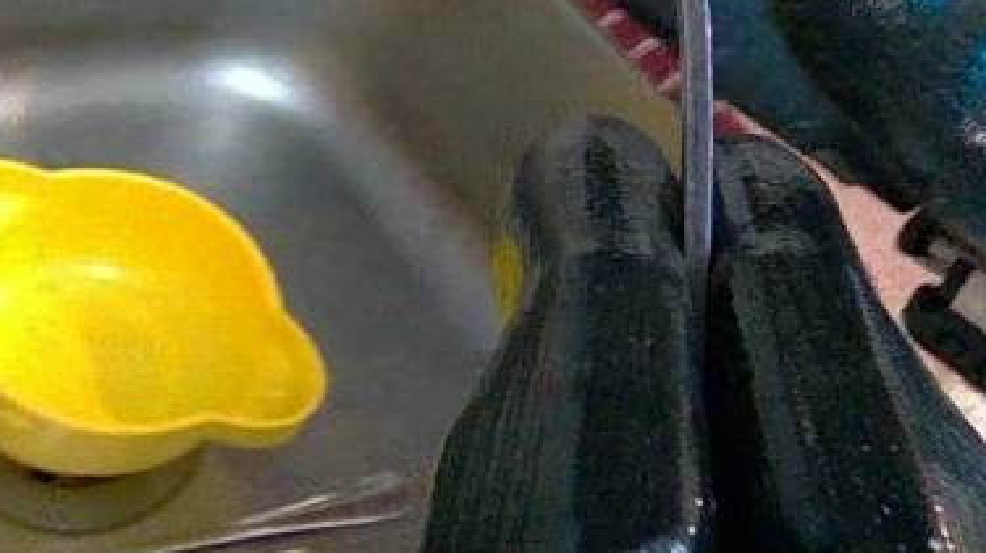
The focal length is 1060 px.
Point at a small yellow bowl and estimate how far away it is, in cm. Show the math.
Pixel: (103, 339)
Edges: (85, 168), (147, 471)
Size in pixels = sqrt((147 - 85)^2 + (471 - 168)^2) = 309 px
Actual size ≈ 10.8 cm
Distance = focal length * actual size / size in pixels = 1060 * 10.8 / 309 = 37.0 cm
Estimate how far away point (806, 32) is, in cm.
9.2
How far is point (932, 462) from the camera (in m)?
0.061
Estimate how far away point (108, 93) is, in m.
0.458
